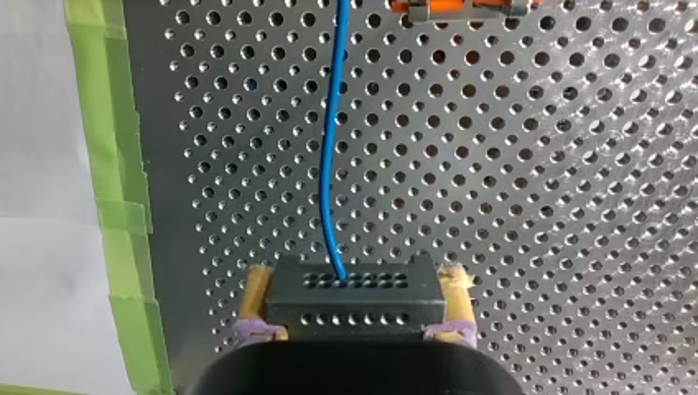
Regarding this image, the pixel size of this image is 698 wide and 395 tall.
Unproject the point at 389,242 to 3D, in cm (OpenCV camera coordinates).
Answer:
(2.8, 2.3, 36.2)

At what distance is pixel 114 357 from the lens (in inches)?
17.91

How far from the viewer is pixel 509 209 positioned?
339 mm

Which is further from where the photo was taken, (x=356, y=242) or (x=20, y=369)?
(x=20, y=369)

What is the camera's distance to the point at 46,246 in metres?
0.408

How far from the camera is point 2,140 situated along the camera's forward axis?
0.370 m

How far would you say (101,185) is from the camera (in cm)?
37.3

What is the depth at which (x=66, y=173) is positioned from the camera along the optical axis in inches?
14.73

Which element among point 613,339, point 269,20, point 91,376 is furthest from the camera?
point 91,376

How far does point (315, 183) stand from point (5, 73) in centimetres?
22.9

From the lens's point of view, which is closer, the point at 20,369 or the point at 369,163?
the point at 369,163

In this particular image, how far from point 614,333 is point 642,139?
15.2 centimetres

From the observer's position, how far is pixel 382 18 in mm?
295

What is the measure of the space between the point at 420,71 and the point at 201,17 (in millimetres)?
140

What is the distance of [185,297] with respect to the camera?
1.343 feet

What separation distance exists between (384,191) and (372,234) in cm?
3.4

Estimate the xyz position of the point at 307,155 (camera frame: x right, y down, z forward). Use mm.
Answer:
(-30, -38, 340)
